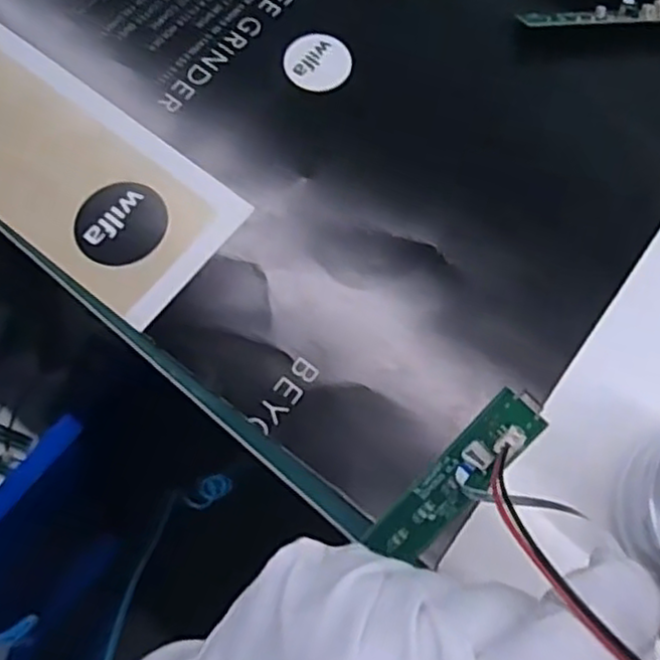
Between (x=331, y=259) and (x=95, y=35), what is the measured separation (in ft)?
0.586

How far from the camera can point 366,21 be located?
346mm

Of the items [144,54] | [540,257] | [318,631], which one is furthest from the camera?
[144,54]

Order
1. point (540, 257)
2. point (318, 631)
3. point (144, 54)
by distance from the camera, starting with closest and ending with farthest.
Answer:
point (318, 631) < point (540, 257) < point (144, 54)

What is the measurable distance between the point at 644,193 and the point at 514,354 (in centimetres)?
10.3

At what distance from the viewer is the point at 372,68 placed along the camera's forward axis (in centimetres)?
34.1

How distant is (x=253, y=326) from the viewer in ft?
0.977

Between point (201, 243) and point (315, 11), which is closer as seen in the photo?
point (201, 243)

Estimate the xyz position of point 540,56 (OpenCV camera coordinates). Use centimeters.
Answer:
(11.2, -14.6, 35.1)

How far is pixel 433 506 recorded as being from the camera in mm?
234

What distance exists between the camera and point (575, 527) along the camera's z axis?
26.4cm

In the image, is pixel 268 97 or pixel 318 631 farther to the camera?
pixel 268 97

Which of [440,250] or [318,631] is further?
[440,250]

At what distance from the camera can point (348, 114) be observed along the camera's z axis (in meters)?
0.333

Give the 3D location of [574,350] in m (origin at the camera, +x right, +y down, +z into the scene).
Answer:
(0.103, 0.008, 0.290)

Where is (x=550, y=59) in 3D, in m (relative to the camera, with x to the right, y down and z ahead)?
(0.118, -0.145, 0.352)

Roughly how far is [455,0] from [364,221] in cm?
14.2

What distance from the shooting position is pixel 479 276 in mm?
309

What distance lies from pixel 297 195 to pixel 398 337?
8.2 centimetres

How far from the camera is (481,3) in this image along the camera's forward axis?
1.160ft

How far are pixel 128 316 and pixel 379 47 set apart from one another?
0.184m

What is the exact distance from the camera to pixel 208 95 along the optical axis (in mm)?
337

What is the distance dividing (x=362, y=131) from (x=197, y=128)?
0.080m
